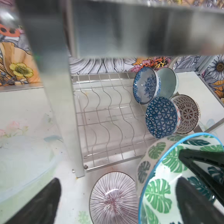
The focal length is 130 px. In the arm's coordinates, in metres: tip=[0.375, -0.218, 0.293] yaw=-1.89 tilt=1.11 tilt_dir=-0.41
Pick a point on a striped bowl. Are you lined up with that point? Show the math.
Striped bowl: at (113, 201)
Where the gripper would land if lowered straight down: (98, 206)
Gap right in the picture ≈ 0.035 m
Gap up in the picture ≈ 0.009 m
Picture right, in the arm's axes = (cos(yaw), sin(yaw)) = (cos(-1.89), sin(-1.89)) = (-0.314, -0.949)
Picture up, in the arm's axes = (-sin(yaw), cos(yaw)) = (0.949, -0.314)
Move = gap right * picture right + gap up * picture up = 0.035 * (-0.314, -0.949) + 0.009 * (0.949, -0.314) = (-0.002, -0.036) m
Target = tip + move = (0.375, -0.218) + (-0.002, -0.036) = (0.373, -0.254) m
Distance to move = sqrt((-0.002)^2 + (-0.036)^2) = 0.036 m
Lined up (within 0.02 m)? 0.036 >= 0.02, so no
